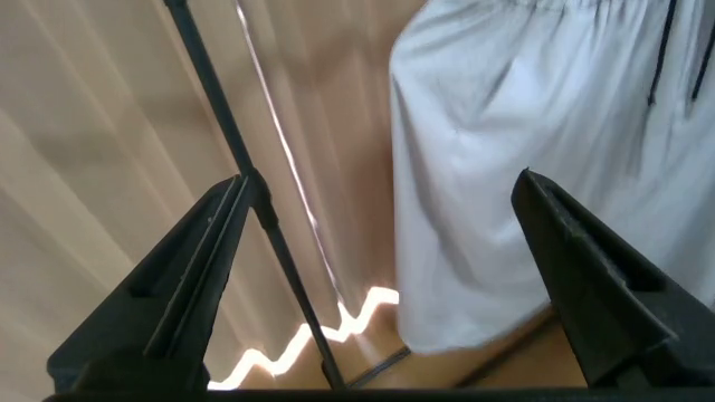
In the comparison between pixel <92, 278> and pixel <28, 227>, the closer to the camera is pixel <28, 227>.
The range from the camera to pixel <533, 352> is 99.3 centimeters.
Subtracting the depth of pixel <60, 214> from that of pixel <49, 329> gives 11.0 centimeters.
